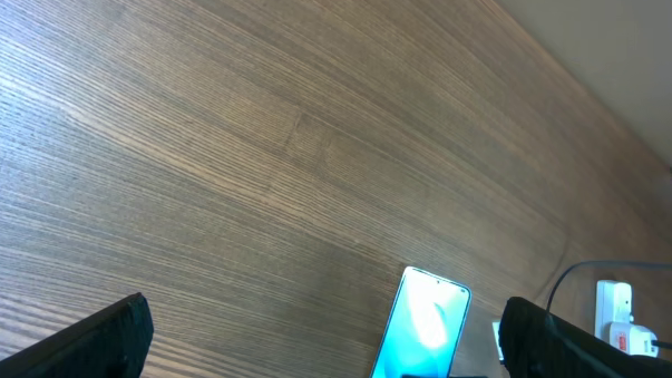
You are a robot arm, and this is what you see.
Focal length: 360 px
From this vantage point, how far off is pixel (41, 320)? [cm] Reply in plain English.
Measured from the camera, pixel (41, 320) is 24.4 cm away.
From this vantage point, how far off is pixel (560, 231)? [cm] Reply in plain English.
Measured from the camera, pixel (560, 231) is 51.6 cm away.
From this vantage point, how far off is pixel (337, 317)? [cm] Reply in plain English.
Measured from the camera, pixel (337, 317) is 34.7 cm away.
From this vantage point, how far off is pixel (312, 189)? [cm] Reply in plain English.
Measured from the camera, pixel (312, 189) is 34.4 cm away.
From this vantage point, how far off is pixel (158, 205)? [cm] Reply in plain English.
Measured from the camera, pixel (158, 205) is 28.2 cm away.
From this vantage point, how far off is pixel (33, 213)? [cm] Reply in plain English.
Measured from the camera, pixel (33, 213) is 24.5 cm away.
